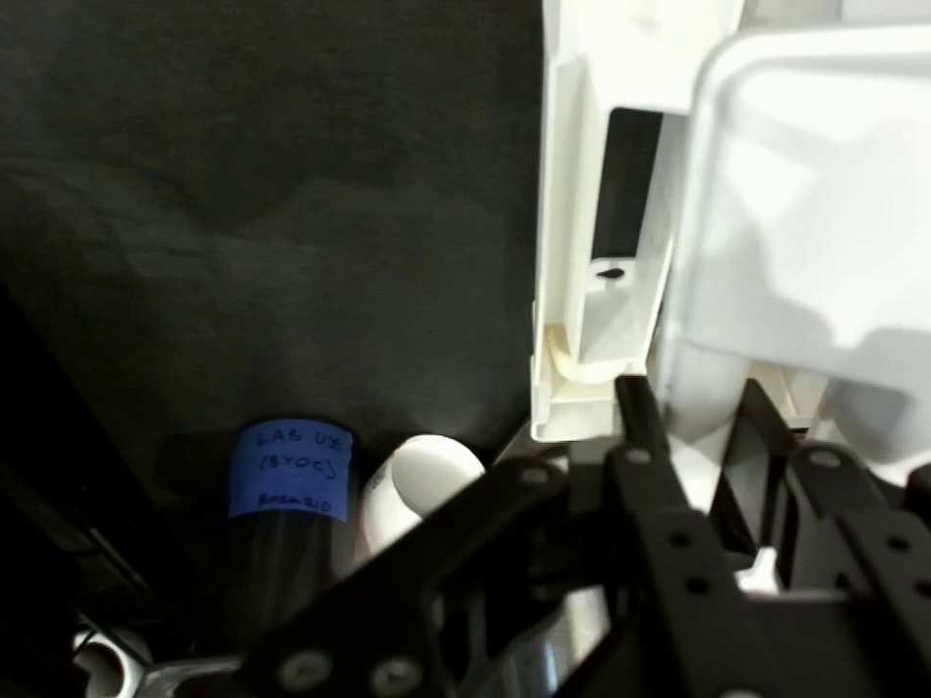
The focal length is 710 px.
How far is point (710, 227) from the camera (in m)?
0.120
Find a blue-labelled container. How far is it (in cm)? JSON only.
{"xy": [290, 469], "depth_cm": 33.9}
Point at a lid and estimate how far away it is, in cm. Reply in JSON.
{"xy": [872, 213], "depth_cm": 11.2}
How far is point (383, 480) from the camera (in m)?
0.367
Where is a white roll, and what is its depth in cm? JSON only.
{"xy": [432, 475], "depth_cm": 37.4}
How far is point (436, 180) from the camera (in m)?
0.245
